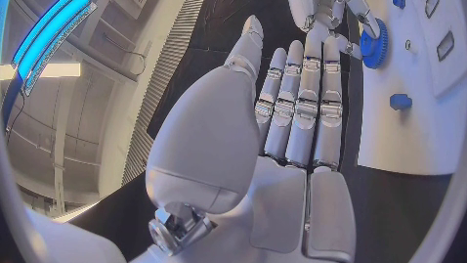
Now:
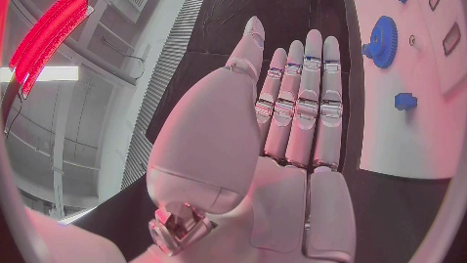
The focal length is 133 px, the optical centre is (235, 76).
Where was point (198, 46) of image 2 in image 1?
[200, 43]
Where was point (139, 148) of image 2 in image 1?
[140, 143]
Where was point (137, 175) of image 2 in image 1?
[138, 171]
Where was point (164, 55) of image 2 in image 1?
[165, 51]
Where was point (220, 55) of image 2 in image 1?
[221, 52]
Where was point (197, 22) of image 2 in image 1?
[199, 19]
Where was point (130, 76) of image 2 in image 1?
[131, 72]
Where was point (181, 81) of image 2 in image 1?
[182, 78]
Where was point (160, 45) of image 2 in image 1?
[161, 41]
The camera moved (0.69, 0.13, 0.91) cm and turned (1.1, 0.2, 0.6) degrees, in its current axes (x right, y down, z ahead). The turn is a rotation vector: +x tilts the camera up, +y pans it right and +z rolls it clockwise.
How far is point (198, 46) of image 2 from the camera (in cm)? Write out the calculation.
Match in image 1: (200, 43)
Lens distortion: too large to triangulate
Depth ≈ 115.6 cm
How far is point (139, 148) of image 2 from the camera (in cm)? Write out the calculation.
Match in image 1: (140, 143)
Lens distortion: too large to triangulate
Depth ≈ 123.2 cm
